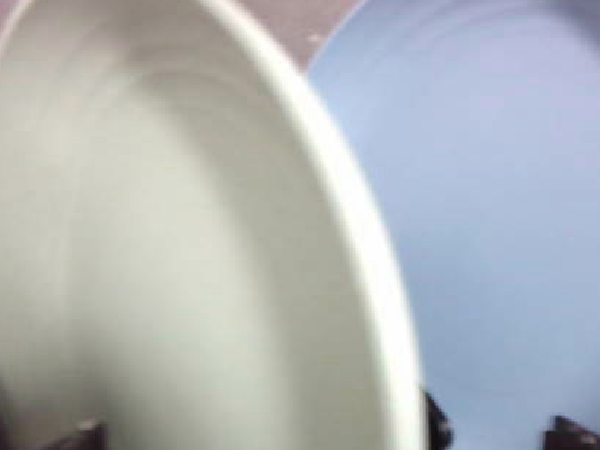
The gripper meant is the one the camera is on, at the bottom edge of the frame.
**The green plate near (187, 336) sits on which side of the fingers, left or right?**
Left for the green plate near (187, 336).

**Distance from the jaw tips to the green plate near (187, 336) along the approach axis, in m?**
0.062 meters forward.

